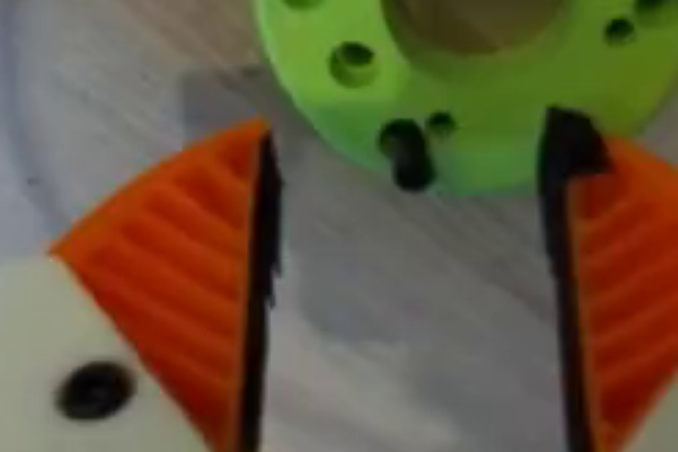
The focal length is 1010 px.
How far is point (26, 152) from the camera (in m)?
0.24
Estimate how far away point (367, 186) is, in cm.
24.0
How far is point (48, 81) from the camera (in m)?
0.23
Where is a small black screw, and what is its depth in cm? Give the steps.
Pixel: (414, 155)
Endpoints: (394, 123), (422, 189)
Size in the image = √((422 - 394)² + (189 - 123)²) = 72 px
Physical size ≈ 1.5 cm
Depth = focal length × physical size / size in the image = 1010 × 1.5 / 72 = 21.0 cm
